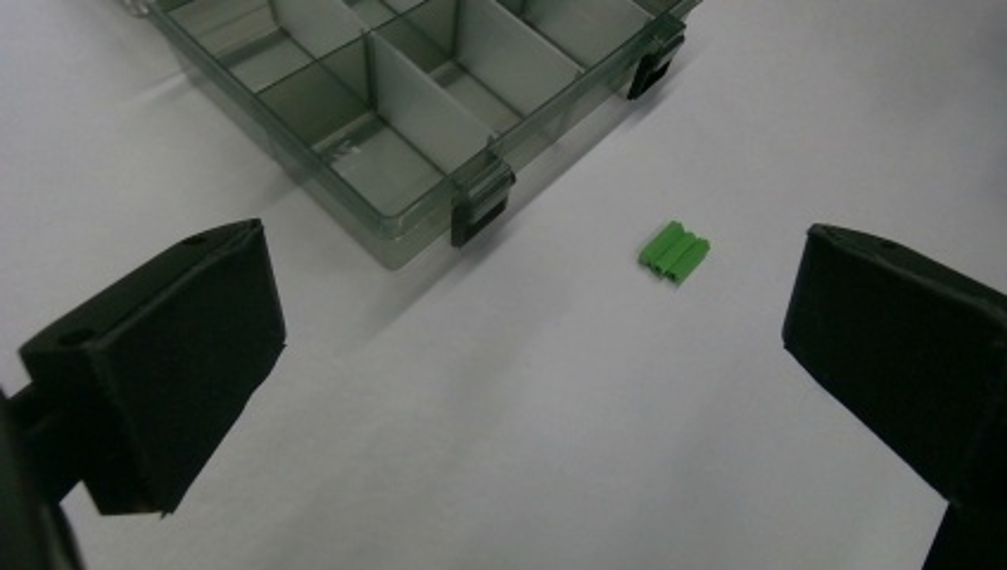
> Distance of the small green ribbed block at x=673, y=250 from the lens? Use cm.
21.0 cm.
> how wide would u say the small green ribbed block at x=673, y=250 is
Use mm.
21 mm.
